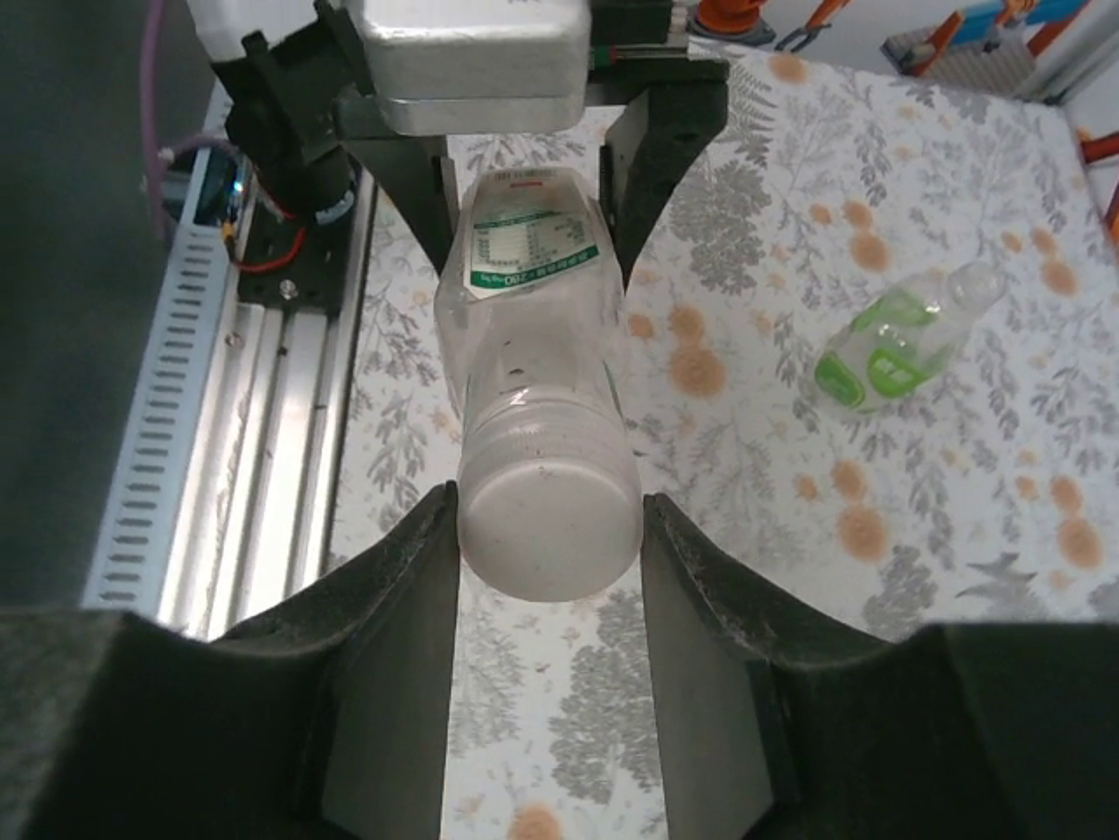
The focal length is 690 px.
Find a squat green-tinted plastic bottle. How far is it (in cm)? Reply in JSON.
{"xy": [892, 343], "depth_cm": 45.1}
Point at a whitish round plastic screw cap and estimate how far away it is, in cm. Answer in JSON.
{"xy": [548, 524], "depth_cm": 13.9}
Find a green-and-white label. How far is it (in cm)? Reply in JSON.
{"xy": [532, 242], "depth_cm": 22.0}
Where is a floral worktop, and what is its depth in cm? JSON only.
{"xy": [979, 527], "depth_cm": 53.6}
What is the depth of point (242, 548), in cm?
42.4
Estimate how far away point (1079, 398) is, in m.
0.605
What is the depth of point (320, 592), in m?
0.089
